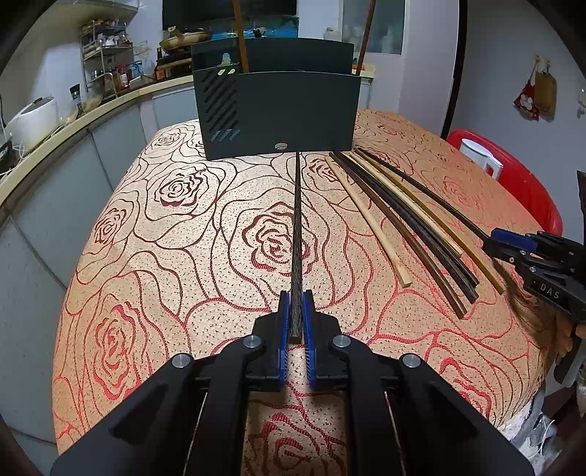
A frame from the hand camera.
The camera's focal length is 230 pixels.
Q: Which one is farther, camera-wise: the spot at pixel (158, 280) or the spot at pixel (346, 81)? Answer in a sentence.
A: Ranking the spot at pixel (158, 280) and the spot at pixel (346, 81) by depth, the farther comes out as the spot at pixel (346, 81).
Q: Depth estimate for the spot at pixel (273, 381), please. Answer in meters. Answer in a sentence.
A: The distance from the camera to the spot at pixel (273, 381) is 0.065 m.
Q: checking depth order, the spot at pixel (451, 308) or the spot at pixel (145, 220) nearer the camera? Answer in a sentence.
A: Comparing how far the spot at pixel (451, 308) and the spot at pixel (145, 220) are from the camera, the nearer is the spot at pixel (451, 308).
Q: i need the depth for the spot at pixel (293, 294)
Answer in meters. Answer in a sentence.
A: The distance between the lens and the spot at pixel (293, 294) is 0.135 m.
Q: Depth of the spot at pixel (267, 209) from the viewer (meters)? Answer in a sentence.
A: The spot at pixel (267, 209) has a depth from the camera of 0.202 m.
